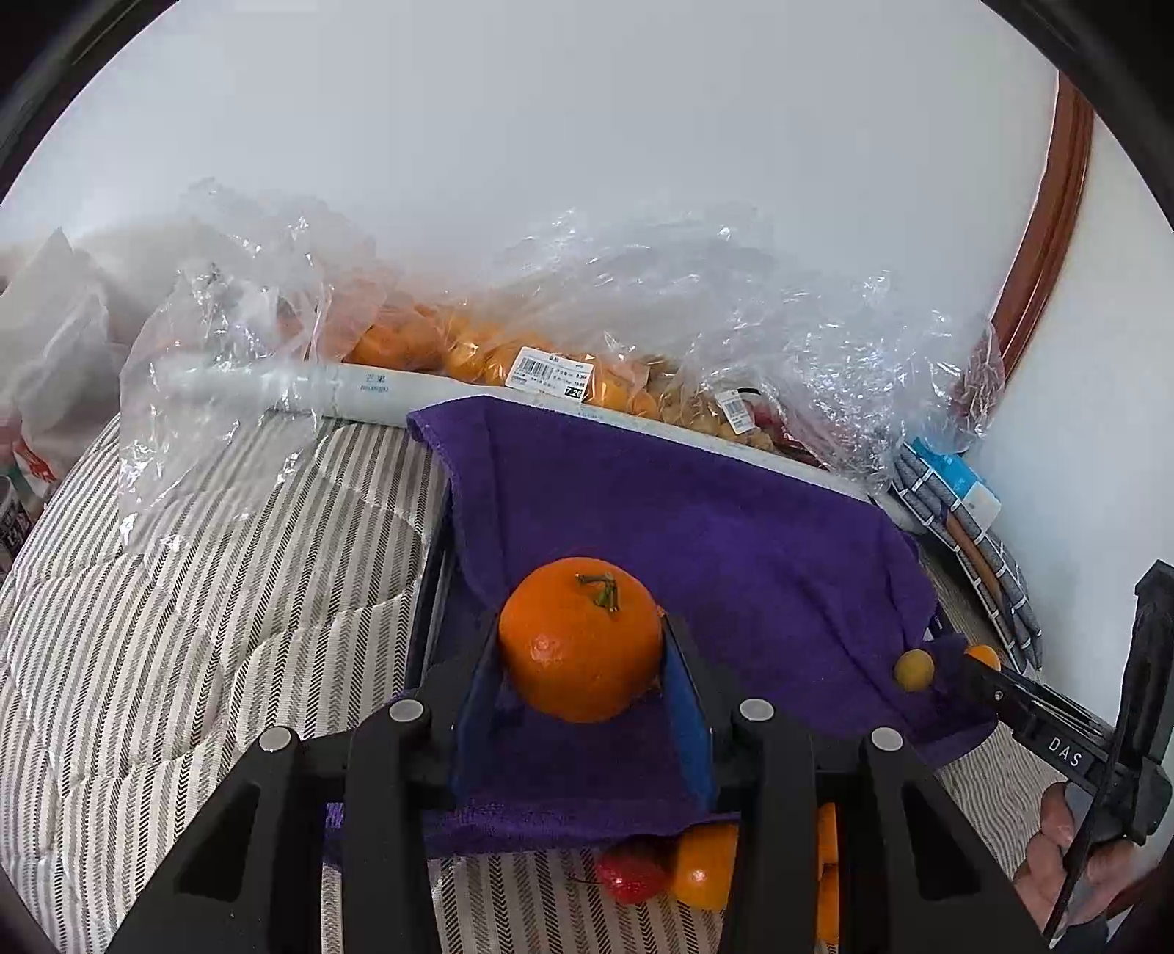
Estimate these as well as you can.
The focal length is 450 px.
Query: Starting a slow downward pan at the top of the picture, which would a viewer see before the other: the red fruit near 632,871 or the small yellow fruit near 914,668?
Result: The small yellow fruit
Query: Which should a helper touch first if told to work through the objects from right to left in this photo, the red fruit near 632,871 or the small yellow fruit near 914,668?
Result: The small yellow fruit
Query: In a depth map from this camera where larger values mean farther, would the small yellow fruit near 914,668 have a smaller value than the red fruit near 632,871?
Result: No
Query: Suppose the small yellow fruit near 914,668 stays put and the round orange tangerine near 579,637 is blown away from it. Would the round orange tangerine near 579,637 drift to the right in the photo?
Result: No
